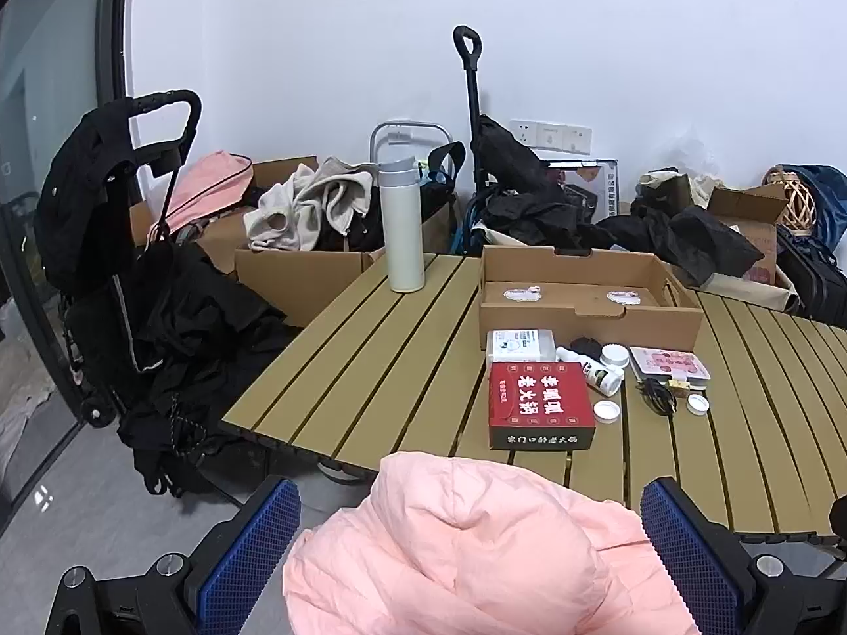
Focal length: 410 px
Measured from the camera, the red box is 0.413m away.
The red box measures 0.106m across.
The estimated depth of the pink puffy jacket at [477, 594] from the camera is 0.220m.
